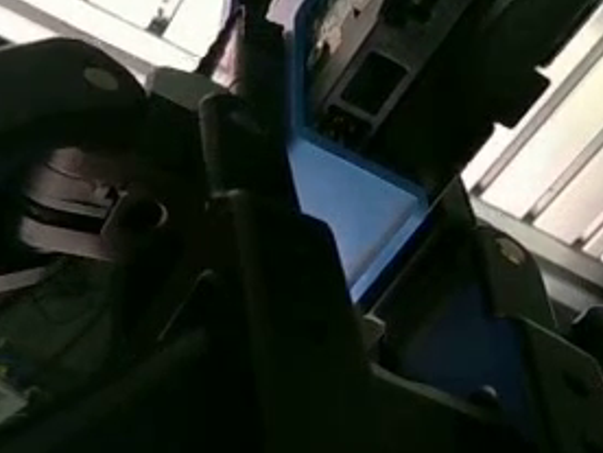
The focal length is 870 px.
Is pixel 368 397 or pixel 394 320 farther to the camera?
pixel 394 320

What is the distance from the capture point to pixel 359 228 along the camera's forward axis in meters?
0.135

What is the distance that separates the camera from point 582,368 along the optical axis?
0.343ft

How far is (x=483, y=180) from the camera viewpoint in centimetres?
48.5

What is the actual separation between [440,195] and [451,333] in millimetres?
23

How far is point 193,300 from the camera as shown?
0.096 metres

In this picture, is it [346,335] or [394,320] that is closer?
[346,335]

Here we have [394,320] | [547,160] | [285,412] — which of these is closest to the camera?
[285,412]

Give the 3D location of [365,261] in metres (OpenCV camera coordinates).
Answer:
(0.010, 0.005, 0.139)

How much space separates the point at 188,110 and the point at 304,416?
5.8cm

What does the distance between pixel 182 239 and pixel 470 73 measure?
0.047 meters

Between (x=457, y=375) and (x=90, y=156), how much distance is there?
0.180 feet

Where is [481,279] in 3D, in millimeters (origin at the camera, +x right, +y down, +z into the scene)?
(25, 7, 122)

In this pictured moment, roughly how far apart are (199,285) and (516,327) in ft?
0.134

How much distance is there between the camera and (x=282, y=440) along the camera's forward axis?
7.3 centimetres

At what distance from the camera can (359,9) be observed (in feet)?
0.428

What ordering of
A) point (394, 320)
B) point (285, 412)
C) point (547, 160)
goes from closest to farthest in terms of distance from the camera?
point (285, 412) → point (394, 320) → point (547, 160)

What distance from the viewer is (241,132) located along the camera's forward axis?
0.380 ft

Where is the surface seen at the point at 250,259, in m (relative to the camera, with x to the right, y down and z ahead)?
(-0.005, 0.003, 0.090)

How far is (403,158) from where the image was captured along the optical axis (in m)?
0.132

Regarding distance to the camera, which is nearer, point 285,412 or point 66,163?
point 285,412

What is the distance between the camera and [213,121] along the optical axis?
11.6 centimetres
